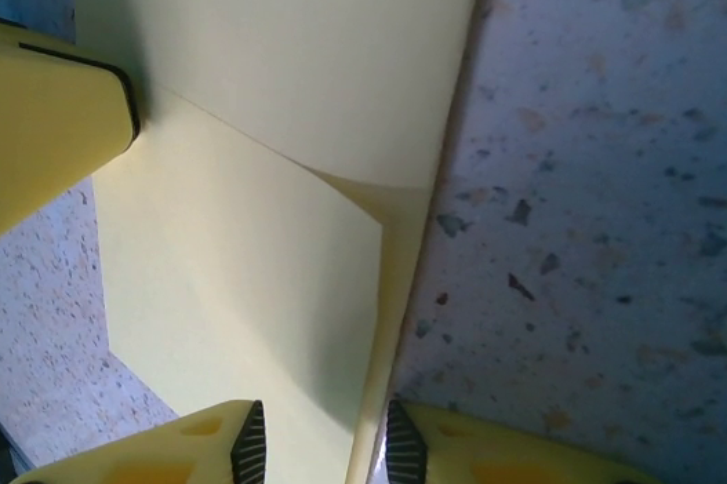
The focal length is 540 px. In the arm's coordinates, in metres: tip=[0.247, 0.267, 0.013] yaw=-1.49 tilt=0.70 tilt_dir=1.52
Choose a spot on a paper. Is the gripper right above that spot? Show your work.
Paper: pixel (301, 14)
Going straight down, the gripper lands at: (355, 403)
Error right in the image ≈ -0.010 m
Error up in the image ≈ 0.066 m
Image right, in the arm's axes = (cos(yaw), sin(yaw)) = (cos(-1.49), sin(-1.49)) = (0.081, -0.997)
Image up, in the arm's axes = (-sin(yaw), cos(yaw)) = (0.997, 0.081)
Move = error right × image right + error up × image up = -0.010 × (0.081, -0.997) + 0.066 × (0.997, 0.081) = (0.065, 0.015) m
Goal = tip + move = (0.247, 0.267) + (0.065, 0.015) = (0.312, 0.282) m
Distance to move = √(0.065² + 0.015²) = 0.067 m
Lined up (within 0.02 m)? 0.067 ≥ 0.02, so no
